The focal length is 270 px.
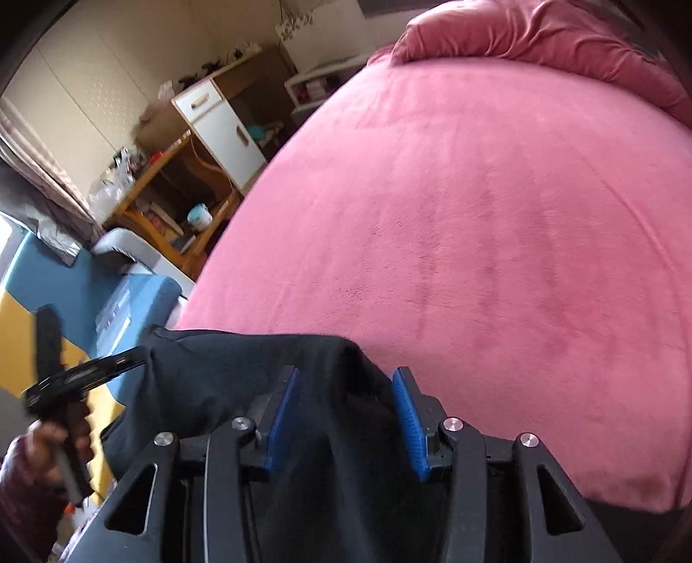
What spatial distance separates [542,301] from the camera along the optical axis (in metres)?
0.143

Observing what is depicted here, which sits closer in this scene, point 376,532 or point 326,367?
point 376,532

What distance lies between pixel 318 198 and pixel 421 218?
12.6 centimetres

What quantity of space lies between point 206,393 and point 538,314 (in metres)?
0.253

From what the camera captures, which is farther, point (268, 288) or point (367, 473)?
point (268, 288)

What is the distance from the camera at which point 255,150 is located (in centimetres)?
129.0

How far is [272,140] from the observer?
1.454m

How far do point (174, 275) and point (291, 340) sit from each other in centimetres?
74.7

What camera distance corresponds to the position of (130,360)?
0.240 meters

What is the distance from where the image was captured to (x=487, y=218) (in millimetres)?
189

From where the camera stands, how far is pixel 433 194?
0.223m

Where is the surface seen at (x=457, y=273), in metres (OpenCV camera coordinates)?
(0.081, -0.022, 0.178)

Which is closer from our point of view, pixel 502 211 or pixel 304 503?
pixel 304 503

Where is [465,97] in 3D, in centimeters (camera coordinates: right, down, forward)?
(20.5, -34.7, 31.4)

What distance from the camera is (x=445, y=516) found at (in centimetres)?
4.4

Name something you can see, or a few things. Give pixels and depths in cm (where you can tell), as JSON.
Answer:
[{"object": "pink plush-covered bed", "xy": [475, 216], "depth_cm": 19.4}, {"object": "crumpled dark-pink quilt", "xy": [562, 39]}, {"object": "folded black fabric pants", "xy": [242, 389], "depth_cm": 17.9}]

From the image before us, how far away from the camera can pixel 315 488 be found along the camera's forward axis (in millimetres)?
125

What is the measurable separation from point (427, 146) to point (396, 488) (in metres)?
0.327
